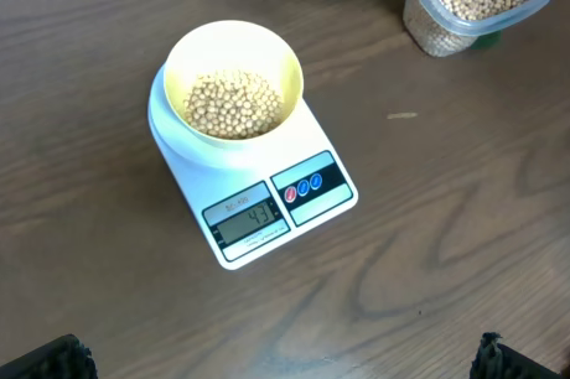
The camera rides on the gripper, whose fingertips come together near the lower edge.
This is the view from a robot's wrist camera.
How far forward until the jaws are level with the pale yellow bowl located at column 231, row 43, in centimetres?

33.3 centimetres

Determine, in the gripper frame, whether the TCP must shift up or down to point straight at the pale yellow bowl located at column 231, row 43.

up

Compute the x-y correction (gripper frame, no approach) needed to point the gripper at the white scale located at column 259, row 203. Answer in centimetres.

2.5 centimetres to the left / 7.9 centimetres down

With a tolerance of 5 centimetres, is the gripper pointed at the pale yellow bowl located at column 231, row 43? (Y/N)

N

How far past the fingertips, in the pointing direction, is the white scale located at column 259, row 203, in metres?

0.280 metres

